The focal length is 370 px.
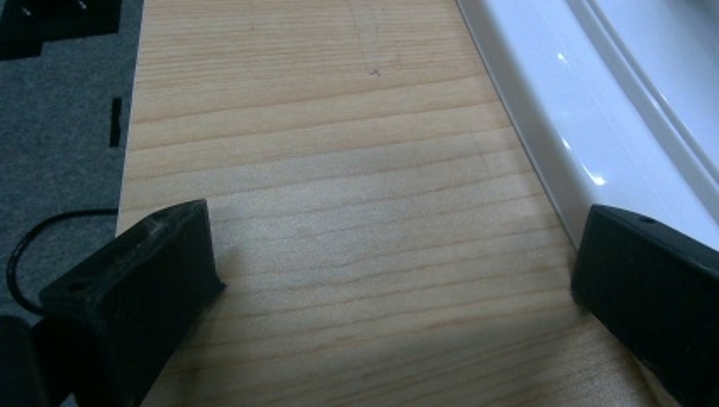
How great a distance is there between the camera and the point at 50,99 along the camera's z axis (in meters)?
0.883

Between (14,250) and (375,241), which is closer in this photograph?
(375,241)

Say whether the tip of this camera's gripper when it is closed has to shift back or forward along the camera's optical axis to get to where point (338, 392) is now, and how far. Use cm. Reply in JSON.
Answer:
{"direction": "back", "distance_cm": 2.4}

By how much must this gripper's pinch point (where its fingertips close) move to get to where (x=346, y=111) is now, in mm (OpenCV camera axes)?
(-14, -38, 10)

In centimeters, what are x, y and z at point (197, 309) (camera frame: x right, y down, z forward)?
(-3.6, 2.3, 8.0)

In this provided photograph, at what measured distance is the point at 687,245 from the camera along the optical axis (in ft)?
0.211

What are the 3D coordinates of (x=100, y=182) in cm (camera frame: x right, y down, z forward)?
(-56.2, -4.7, 79.3)

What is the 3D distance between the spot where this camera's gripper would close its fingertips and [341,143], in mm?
31

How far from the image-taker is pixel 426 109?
12.4 centimetres

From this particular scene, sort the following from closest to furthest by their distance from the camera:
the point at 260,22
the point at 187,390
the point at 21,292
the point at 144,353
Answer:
the point at 144,353 < the point at 187,390 < the point at 260,22 < the point at 21,292

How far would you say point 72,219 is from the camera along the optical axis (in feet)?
2.495

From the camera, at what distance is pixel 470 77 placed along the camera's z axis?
130 mm

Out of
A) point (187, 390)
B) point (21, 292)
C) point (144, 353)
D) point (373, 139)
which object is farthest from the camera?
point (21, 292)

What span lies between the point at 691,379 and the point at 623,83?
3.84 inches

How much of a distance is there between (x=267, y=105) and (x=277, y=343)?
76 mm

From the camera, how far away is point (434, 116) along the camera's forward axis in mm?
123

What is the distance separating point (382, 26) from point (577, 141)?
0.264 ft

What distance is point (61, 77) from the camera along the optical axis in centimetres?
91.2

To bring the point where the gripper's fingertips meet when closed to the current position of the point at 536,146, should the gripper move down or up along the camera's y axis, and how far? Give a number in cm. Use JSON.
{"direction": "up", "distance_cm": 2.5}

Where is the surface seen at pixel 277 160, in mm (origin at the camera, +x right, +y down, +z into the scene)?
(-26, -14, 115)

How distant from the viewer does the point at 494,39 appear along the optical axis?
12.9 centimetres

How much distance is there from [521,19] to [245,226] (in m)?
0.117

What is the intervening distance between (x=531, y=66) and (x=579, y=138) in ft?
0.094

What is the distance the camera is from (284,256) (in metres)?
0.103

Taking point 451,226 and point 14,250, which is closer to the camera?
point 451,226

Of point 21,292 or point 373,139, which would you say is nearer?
point 373,139
